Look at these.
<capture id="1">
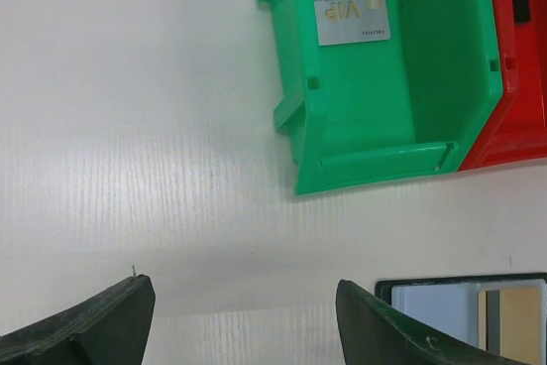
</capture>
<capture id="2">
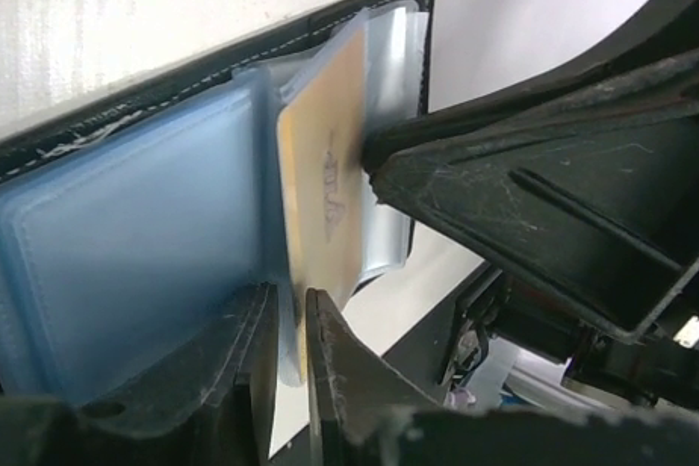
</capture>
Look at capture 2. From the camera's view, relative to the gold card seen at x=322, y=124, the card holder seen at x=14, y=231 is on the left.
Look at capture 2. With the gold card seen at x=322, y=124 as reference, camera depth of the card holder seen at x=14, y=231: closer.
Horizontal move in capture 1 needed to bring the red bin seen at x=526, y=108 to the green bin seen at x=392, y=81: left.
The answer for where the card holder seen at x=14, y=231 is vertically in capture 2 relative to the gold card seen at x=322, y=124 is down.
